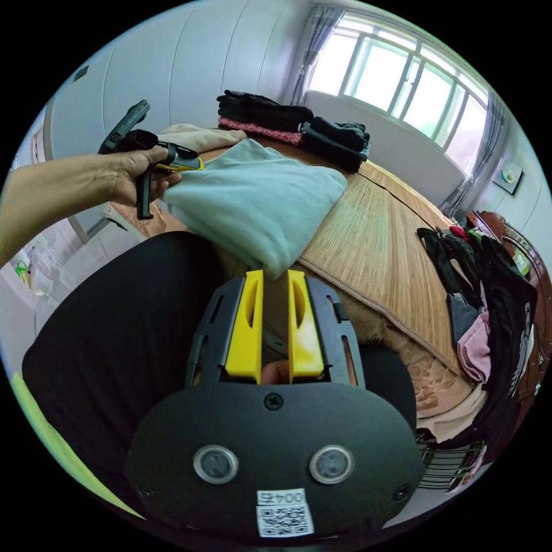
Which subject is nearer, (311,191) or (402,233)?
(311,191)

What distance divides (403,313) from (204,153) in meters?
0.608

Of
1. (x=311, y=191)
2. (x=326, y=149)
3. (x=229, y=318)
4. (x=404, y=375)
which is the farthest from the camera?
(x=326, y=149)

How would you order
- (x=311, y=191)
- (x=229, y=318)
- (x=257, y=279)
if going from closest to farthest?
(x=229, y=318), (x=257, y=279), (x=311, y=191)

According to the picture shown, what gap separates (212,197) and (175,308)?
0.137 m

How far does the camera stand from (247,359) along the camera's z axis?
63mm

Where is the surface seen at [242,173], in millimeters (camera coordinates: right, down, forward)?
(-56, -175, 226)

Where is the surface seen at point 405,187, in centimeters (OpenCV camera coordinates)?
(88.2, -63.9, 78.0)

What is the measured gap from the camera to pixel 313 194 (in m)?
0.214

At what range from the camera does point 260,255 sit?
0.165 meters

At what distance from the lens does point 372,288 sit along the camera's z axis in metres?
0.195

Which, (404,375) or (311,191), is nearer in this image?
(404,375)

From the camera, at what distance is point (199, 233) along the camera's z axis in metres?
0.197

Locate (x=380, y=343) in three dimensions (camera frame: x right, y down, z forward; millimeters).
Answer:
(140, 85, 181)

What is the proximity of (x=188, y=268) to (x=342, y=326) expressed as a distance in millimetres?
154

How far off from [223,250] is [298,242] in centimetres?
10.0

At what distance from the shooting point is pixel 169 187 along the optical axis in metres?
0.196

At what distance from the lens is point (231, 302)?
0.089m

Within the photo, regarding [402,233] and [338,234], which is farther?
[402,233]

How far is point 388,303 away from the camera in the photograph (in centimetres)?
18.6

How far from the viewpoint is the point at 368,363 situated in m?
0.146

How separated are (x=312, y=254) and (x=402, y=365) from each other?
0.621 feet

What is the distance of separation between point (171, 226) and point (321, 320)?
11.61 inches
